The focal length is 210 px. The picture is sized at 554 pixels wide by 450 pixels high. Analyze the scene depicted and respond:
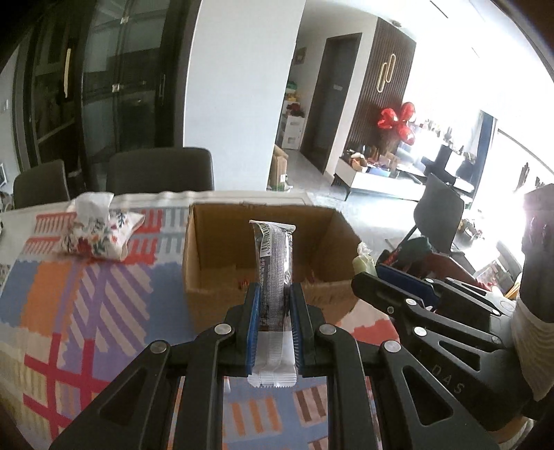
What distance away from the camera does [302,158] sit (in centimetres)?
319.4

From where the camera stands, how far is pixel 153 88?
3.007 ft

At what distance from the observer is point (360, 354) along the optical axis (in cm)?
6.7

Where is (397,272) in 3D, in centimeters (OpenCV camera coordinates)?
(9.2, 2.7, 13.8)

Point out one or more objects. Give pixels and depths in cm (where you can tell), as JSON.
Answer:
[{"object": "box", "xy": [221, 249], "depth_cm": 35.1}, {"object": "long wrapped bar", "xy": [275, 262], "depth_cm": 12.4}, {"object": "tissue pack", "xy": [99, 232], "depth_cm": 32.1}, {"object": "table", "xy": [69, 298]}]

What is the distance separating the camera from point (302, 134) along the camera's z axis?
10.789 ft

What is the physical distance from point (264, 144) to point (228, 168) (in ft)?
0.95

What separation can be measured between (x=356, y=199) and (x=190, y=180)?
2209 mm

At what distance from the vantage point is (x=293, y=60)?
10.337 feet

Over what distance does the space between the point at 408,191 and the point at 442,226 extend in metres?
1.76

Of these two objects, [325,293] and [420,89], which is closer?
[325,293]

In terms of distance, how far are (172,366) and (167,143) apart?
1.47 metres

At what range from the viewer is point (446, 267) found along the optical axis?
0.45 m

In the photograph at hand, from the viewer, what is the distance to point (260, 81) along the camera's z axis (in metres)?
1.01

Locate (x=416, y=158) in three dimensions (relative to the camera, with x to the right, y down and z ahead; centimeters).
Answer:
(220.2, -119.6, 261.9)

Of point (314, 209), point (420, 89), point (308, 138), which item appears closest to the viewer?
point (314, 209)

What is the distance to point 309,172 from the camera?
2.78m

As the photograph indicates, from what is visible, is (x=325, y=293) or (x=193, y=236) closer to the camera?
(x=325, y=293)
